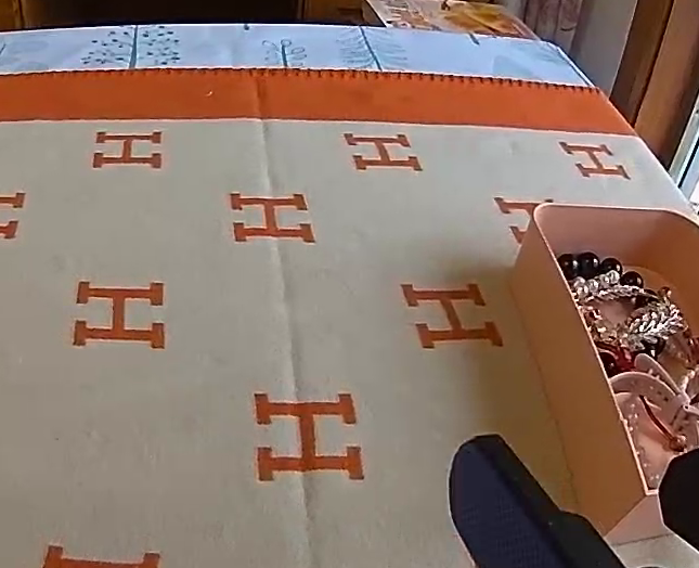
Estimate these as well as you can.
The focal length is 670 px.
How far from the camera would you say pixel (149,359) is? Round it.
0.30 m.
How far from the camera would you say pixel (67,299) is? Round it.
0.32 m.
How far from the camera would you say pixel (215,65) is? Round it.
0.52 m.
